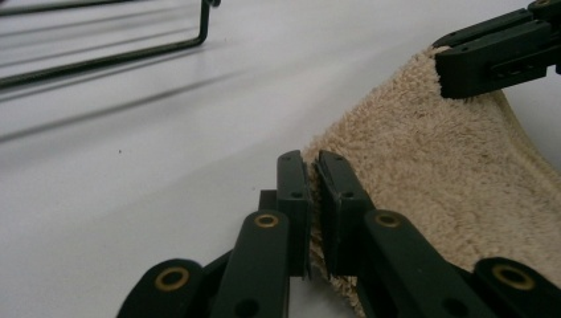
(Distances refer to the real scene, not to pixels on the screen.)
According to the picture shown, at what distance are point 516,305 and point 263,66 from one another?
14.7 cm

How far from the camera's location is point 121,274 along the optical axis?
97 mm

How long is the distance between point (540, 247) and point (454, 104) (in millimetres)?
66

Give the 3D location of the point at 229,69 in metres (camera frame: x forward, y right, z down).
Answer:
(0.155, -0.028, -0.048)

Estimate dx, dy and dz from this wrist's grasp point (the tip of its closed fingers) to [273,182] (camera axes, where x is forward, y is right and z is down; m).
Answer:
(0.015, -0.013, 0.003)

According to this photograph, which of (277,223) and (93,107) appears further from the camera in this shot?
(93,107)

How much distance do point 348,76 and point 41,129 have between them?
0.156 meters

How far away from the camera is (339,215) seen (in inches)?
2.89

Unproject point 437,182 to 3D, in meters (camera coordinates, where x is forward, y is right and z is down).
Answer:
(0.115, 0.063, 0.009)

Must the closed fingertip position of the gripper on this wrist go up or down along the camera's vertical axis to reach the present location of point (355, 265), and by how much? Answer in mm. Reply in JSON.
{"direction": "down", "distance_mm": 20}

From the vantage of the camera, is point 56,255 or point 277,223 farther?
point 56,255

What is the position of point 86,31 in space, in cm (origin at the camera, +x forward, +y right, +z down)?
(14.4, -9.8, -6.5)

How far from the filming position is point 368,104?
0.382ft

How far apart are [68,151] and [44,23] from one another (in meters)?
0.076

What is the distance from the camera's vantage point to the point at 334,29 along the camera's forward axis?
19.7 cm

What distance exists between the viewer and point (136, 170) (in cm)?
11.6

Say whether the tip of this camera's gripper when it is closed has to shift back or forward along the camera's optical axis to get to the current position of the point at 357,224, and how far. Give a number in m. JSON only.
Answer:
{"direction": "back", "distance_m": 0.040}

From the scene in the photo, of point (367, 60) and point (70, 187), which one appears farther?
point (367, 60)

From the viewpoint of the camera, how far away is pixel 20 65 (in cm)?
12.5

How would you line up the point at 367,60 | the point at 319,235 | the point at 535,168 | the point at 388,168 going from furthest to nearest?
1. the point at 367,60
2. the point at 535,168
3. the point at 388,168
4. the point at 319,235

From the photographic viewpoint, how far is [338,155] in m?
0.095

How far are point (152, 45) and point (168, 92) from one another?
0.105 feet

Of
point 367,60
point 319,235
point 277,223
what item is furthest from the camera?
point 367,60

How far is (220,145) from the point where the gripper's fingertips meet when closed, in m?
0.044

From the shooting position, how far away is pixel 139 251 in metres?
0.102

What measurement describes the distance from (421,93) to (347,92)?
5.5 cm

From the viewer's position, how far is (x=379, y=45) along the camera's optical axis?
20.1cm
